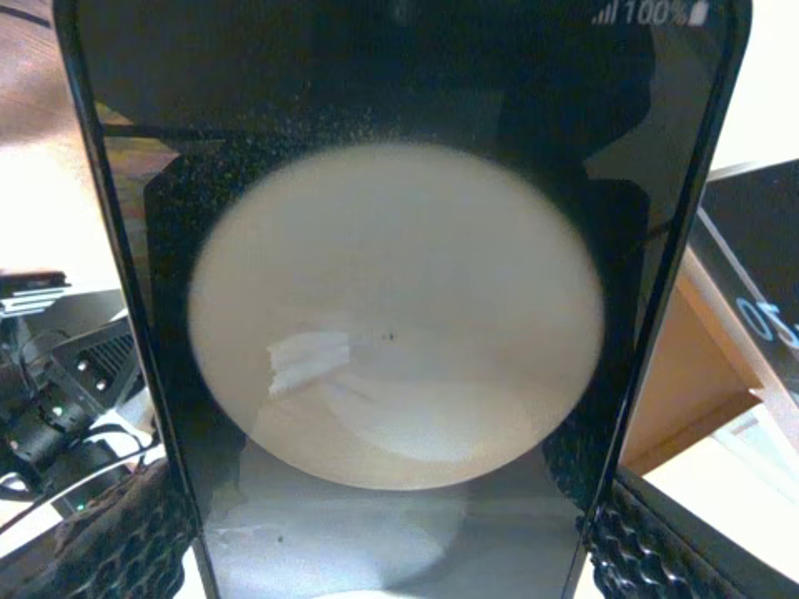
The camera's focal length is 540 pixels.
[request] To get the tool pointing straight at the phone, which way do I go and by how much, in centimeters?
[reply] 1.5 right, then 5.6 up
